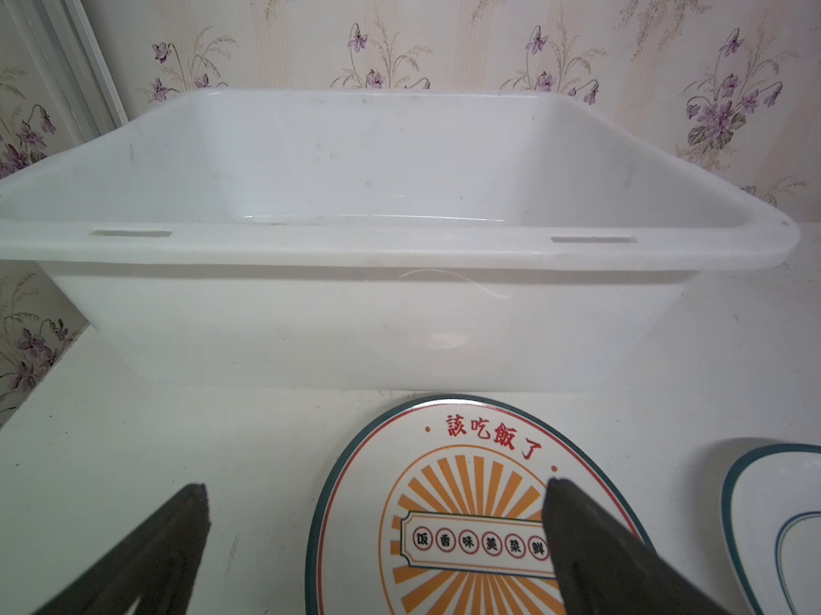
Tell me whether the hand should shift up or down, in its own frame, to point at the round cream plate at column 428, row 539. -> down
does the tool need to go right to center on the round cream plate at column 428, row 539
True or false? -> True.
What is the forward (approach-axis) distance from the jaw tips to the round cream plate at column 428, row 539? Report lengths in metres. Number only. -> 0.055
